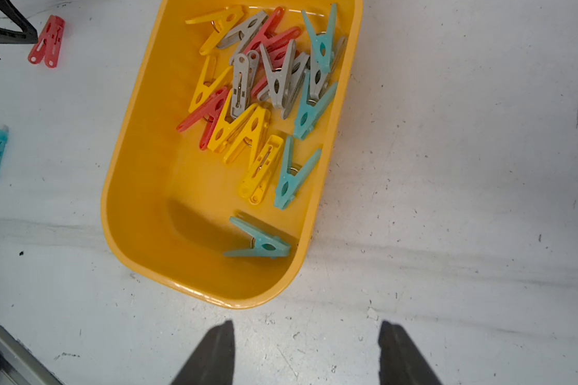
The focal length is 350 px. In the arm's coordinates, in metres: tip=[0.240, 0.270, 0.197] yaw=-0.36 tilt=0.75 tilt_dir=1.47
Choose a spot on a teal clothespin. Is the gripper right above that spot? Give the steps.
Teal clothespin: pixel (268, 245)
Spot straight below the gripper: (364, 279)
Offset right in the image ≈ -0.076 m
Offset up in the image ≈ 0.023 m
Image right, in the arm's axes = (cos(yaw), sin(yaw)) = (cos(-0.36), sin(-0.36)) = (0.936, -0.352)
Image up, in the arm's axes = (-sin(yaw), cos(yaw)) = (0.352, 0.936)
Move = offset right × image right + offset up × image up = -0.076 × (0.936, -0.352) + 0.023 × (0.352, 0.936) = (-0.063, 0.048) m
Target = tip + move = (0.240, 0.270) + (-0.063, 0.048) = (0.177, 0.318) m
Distance to move = √((-0.063)² + 0.048²) = 0.079 m
Lined up (within 0.02 m)? 0.079 ≥ 0.02, so no
